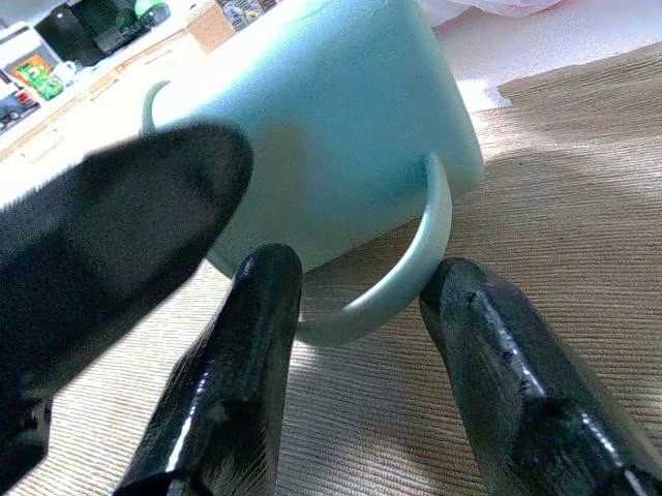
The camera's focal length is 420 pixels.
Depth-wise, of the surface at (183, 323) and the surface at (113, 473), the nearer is the surface at (113, 473).
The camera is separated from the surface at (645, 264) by 9.9 cm.
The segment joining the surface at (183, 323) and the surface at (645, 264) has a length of 15.5 cm.
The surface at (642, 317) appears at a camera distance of 9.1 cm.
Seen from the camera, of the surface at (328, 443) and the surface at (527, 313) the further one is the surface at (328, 443).
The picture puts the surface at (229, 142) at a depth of 8.9 cm.
